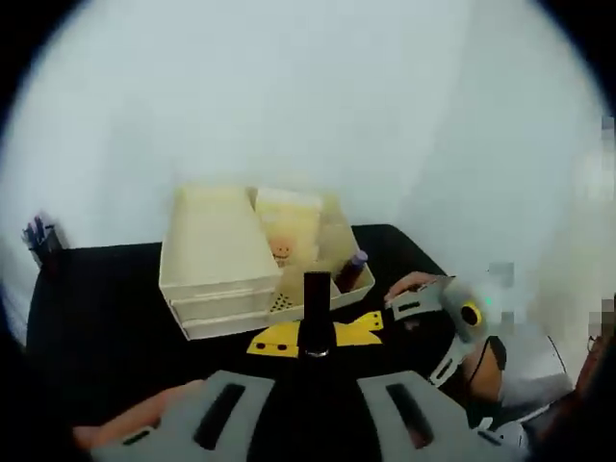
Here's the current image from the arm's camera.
**Question:** What depth would a depth sensor at the camera report for the point at (403, 212)? I need it in inches.
**Answer:** 28.7

**Question:** How far does the purple cap at (359, 257) sit from the slim black bottle at (316, 308)? I need it in inches.
**Answer:** 10.1

**Question:** Please report the distance between the lens and the purple cap at (359, 257). I need it in inches.
**Answer:** 13.7

**Question:** What is the depth value of the slim black bottle at (316, 308)? I need it in inches.
**Answer:** 4.1

